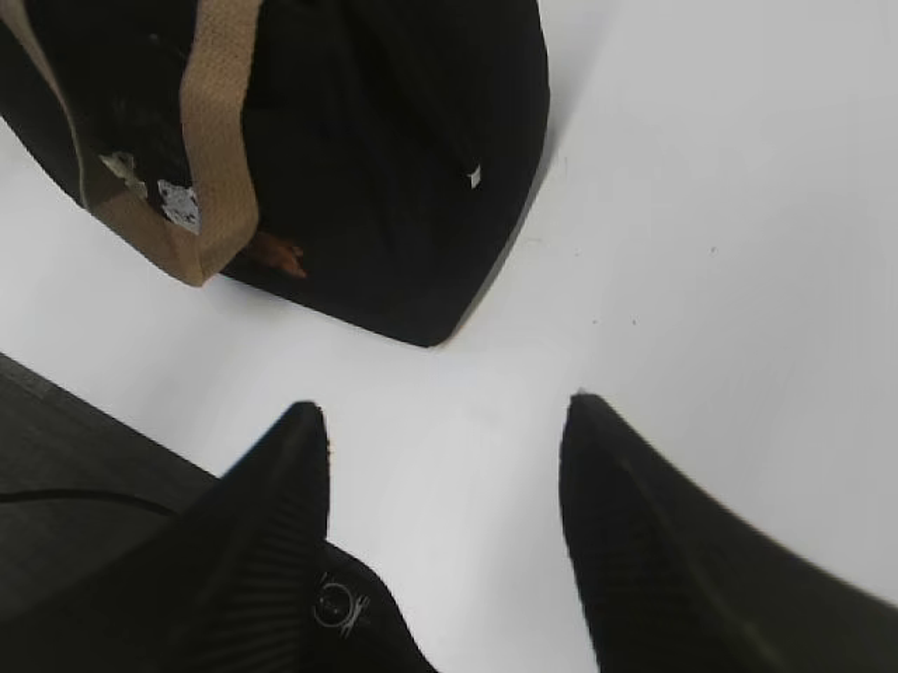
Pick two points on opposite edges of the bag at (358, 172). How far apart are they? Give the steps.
True size ≈ 24.7 cm
Edges: (48, 172), (533, 172)
Size in pixels = 533 - 48 = 485 px
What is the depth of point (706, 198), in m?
0.370
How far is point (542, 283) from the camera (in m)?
0.366
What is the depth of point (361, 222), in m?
0.265
